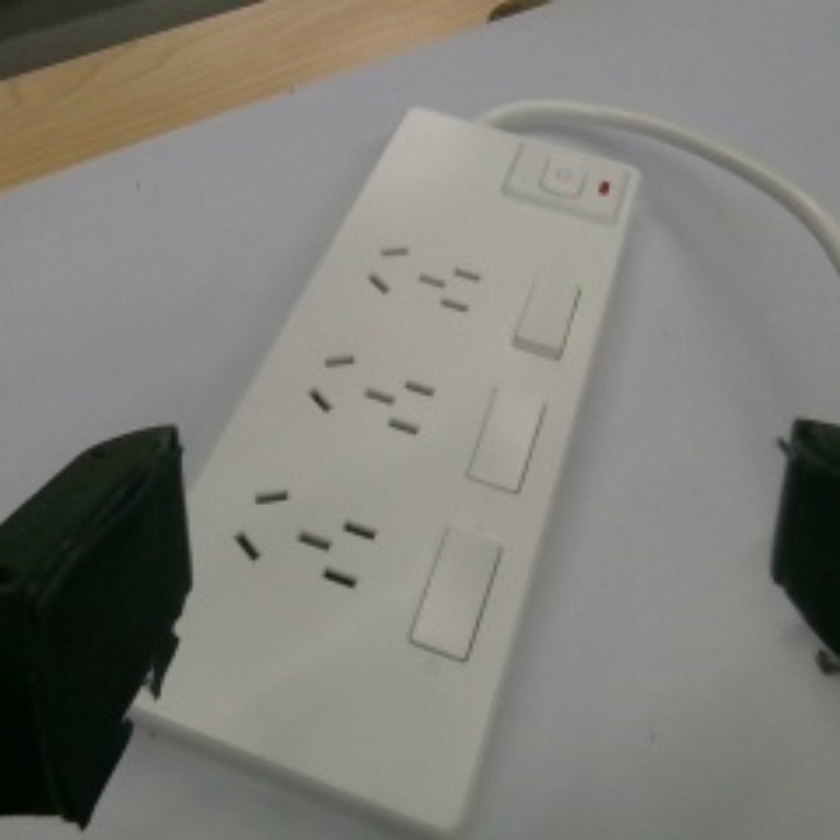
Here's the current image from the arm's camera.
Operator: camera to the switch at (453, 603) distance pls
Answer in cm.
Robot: About 17.4 cm
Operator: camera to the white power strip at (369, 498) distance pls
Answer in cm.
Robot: About 18.7 cm
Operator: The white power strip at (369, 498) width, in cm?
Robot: About 8.2 cm
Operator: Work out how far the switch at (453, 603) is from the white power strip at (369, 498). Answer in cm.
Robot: About 3.3 cm
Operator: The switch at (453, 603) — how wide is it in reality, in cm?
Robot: About 1.4 cm
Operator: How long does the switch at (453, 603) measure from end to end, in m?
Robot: About 0.029 m
